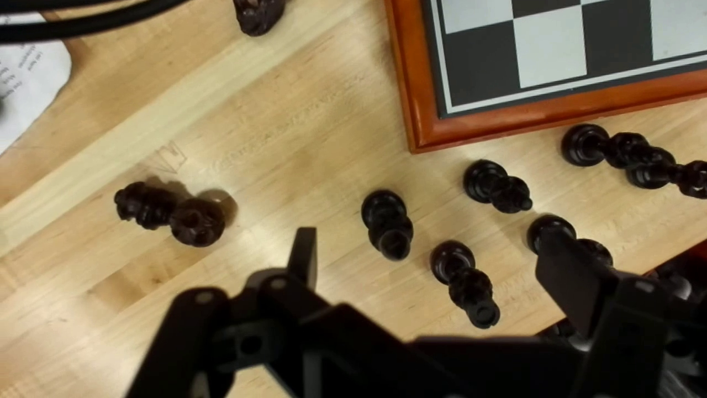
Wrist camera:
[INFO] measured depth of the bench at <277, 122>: 26.9 cm
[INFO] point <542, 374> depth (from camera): 8.4 cm
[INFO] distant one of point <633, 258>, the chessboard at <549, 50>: Point <633, 258>
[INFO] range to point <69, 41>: 25.7 cm
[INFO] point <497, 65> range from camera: 24.2 cm
